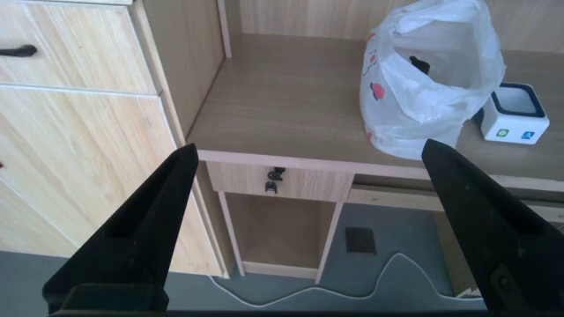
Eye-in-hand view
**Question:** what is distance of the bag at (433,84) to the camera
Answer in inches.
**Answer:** That's 15.5 inches.

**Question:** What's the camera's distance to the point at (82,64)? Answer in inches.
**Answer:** Close to 16.4 inches.

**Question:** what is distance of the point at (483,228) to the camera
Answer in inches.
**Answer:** Looks like 3.6 inches.

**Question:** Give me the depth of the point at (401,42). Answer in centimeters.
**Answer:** Maybe 62.9 centimeters.

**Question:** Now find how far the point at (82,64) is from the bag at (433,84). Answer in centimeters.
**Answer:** Straight line: 49.8 centimeters.

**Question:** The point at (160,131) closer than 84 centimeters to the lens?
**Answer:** Yes.

